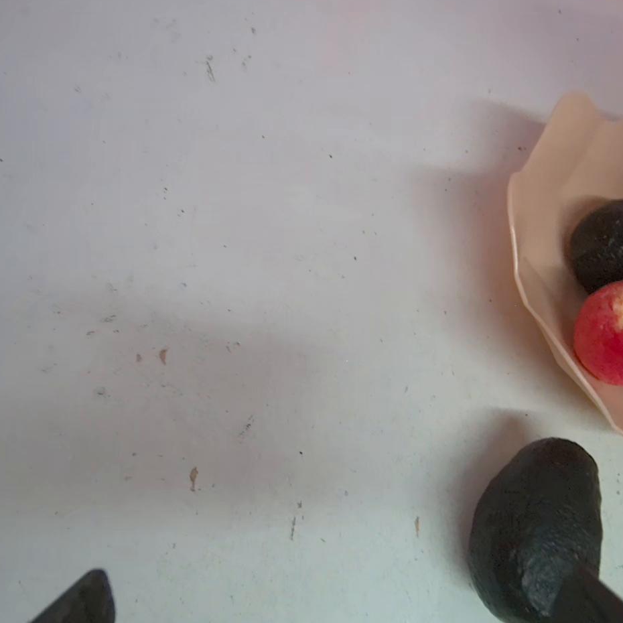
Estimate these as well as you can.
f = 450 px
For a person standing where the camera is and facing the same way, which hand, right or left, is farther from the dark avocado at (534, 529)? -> Left.
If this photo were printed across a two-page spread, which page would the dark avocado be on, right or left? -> Right.
